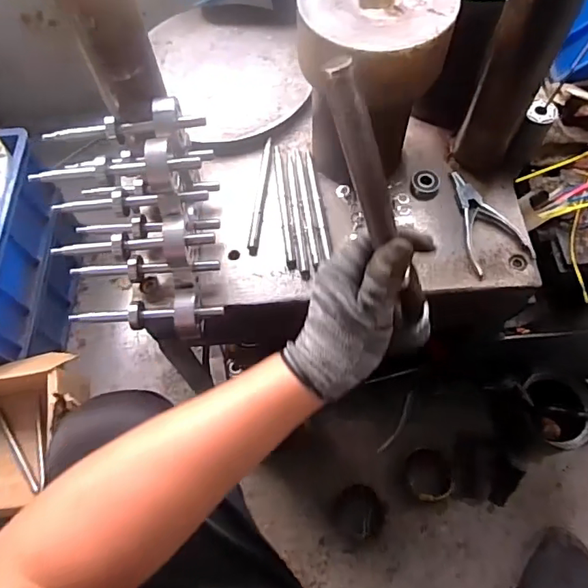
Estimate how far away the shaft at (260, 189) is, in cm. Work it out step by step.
Edge pixels: (270, 138), (251, 256)
Actual size parallel to the image plane ~ 14.6 cm
Apparent size = sqrt((270 - 251)**2 + (256 - 138)**2) = 120 px
Focal length ~ 510 px
Distance = focal length * actual size / apparent size = 510 * 14.6 / 120 = 62.0 cm
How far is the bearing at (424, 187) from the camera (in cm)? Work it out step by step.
Edge pixels: (424, 170), (424, 200)
Actual size parallel to the image plane ~ 3.8 cm
Apparent size = 200 - 170 = 30 px
Distance = focal length * actual size / apparent size = 510 * 3.8 / 30 = 64.6 cm
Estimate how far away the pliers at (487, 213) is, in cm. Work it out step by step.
Edge pixels: (449, 173), (534, 256)
Actual size parallel to the image plane ~ 13.7 cm
Apparent size = sqrt((534 - 449)**2 + (256 - 173)**2) = 119 px
Distance = focal length * actual size / apparent size = 510 * 13.7 / 119 = 58.7 cm
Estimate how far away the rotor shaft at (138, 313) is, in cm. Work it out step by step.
Edge pixels: (71, 315), (223, 315)
Actual size parallel to the image plane ~ 15.8 cm
Apparent size = 223 - 71 = 152 px
Distance = focal length * actual size / apparent size = 510 * 15.8 / 152 = 53.0 cm
